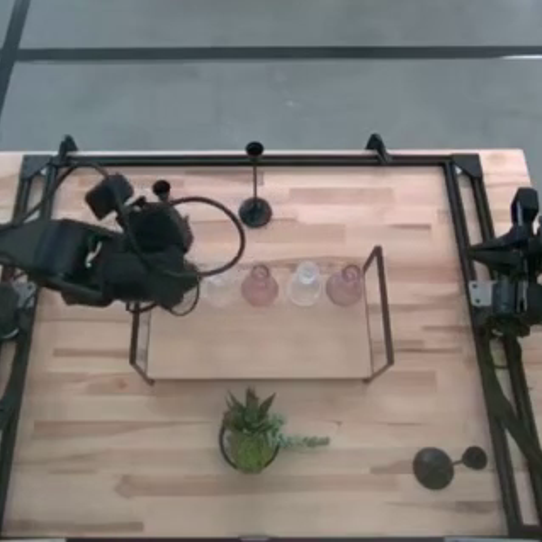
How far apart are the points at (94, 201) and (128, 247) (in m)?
0.095
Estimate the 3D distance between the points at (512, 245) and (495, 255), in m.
0.029
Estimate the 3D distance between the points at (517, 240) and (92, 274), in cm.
56.5
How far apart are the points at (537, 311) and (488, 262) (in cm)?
9.7
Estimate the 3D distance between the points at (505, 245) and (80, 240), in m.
0.572
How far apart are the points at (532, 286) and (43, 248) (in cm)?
61.3
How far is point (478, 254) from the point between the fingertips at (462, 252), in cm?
2.2
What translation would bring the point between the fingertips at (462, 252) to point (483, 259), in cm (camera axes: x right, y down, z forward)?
2.2, 0.9, -1.7
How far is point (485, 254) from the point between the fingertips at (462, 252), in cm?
3.0
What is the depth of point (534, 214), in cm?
76.6
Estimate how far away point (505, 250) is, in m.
0.774
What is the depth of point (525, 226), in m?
0.755
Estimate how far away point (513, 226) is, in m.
0.752
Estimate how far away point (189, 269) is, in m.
0.723
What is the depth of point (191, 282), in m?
0.725
